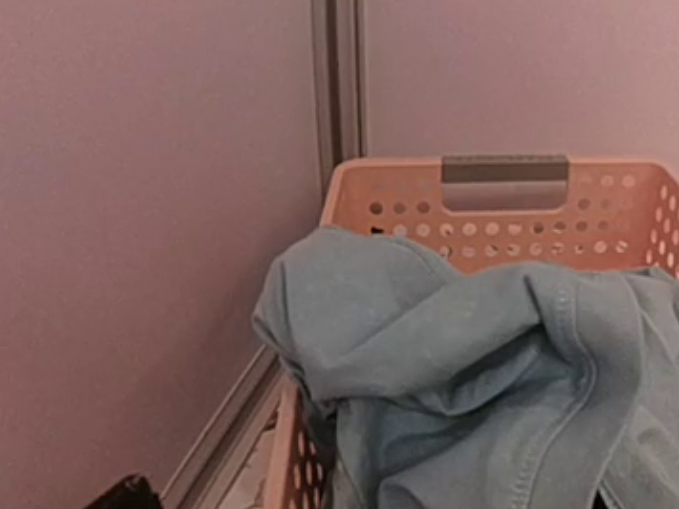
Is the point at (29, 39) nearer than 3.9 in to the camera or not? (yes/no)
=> no
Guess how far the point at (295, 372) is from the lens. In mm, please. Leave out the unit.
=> 224
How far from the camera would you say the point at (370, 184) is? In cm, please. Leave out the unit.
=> 39.5
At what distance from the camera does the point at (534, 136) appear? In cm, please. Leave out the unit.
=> 47.4
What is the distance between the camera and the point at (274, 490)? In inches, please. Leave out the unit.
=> 7.5
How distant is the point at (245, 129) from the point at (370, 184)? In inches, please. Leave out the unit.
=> 3.3
